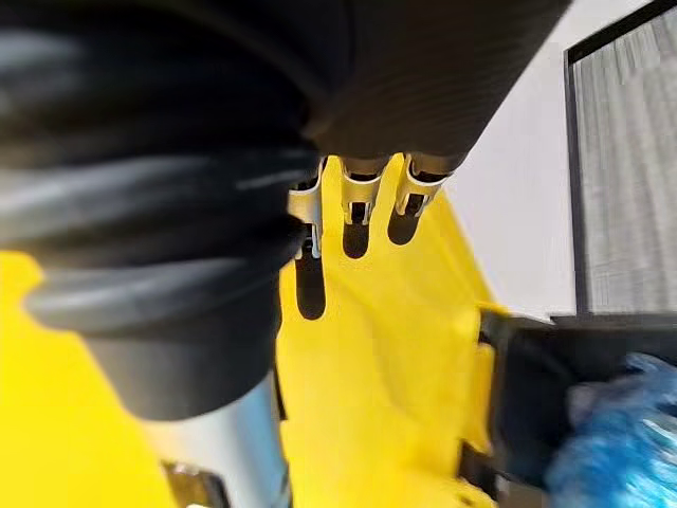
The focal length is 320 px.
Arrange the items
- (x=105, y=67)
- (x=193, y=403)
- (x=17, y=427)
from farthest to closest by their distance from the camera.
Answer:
(x=17, y=427) > (x=193, y=403) > (x=105, y=67)

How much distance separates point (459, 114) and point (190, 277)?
63mm

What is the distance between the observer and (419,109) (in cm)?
6.5

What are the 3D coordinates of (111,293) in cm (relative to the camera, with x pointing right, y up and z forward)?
(-3.1, -0.4, 4.6)

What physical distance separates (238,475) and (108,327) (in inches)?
1.51

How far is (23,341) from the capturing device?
0.461ft

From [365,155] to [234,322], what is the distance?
5.3cm

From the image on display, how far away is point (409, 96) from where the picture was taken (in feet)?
0.20

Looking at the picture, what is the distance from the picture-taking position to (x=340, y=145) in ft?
0.25

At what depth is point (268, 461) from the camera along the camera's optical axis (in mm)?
67

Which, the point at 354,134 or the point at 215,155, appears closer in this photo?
the point at 215,155

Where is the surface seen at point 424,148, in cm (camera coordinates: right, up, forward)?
(2.4, 3.0, 8.1)

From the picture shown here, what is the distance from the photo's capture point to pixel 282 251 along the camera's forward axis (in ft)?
0.19

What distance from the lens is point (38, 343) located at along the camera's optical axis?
14.3cm

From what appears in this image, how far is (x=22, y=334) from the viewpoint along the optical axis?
0.14 m

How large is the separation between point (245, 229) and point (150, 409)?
3.5 cm

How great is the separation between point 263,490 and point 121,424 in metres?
0.13

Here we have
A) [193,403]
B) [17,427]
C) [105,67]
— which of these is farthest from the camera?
[17,427]

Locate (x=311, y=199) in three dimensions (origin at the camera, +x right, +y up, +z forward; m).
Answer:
(-0.007, 0.027, 0.127)

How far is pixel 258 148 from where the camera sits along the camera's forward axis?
0.164 ft

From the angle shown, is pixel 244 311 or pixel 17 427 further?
pixel 17 427
